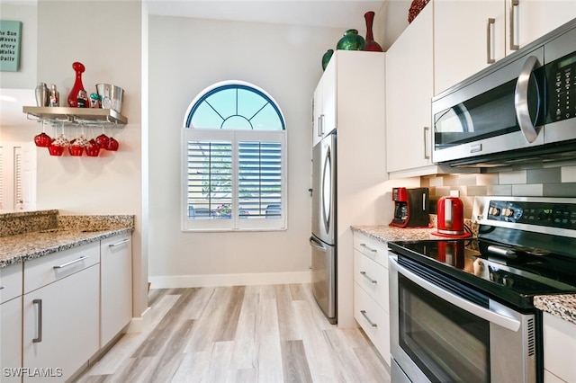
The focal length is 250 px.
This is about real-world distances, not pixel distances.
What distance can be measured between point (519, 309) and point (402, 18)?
2.62 metres

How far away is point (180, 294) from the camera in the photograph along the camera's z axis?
2846 mm

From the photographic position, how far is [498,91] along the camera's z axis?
1.05m

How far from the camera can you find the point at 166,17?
3.04 m

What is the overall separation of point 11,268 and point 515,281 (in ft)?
6.39

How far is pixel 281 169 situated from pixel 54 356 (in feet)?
8.17

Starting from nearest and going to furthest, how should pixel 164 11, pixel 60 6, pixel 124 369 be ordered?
pixel 124 369, pixel 60 6, pixel 164 11

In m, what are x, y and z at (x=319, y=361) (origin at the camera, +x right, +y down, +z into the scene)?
(0.22, 1.16, 1.70)

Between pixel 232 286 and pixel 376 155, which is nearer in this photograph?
pixel 376 155

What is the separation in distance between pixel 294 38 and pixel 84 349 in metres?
3.62

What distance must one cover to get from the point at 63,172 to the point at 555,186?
3225 mm

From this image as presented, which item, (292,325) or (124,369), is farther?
(292,325)

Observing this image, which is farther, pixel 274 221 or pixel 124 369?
pixel 274 221

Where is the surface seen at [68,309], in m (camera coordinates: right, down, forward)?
(-1.25, 0.67, 1.42)

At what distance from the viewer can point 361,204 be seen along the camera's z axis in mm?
2168

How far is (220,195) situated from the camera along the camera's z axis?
3146 mm

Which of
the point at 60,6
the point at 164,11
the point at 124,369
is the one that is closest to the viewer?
the point at 124,369

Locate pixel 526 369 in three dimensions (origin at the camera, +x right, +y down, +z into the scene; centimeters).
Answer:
(65, 49, 68)

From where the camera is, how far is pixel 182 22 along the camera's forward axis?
10.0 feet

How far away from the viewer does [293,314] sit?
2.38 m

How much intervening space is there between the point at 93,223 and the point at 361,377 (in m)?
2.32

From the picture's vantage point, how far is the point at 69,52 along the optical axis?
2.06 meters

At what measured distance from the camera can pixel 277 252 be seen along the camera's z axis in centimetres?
318
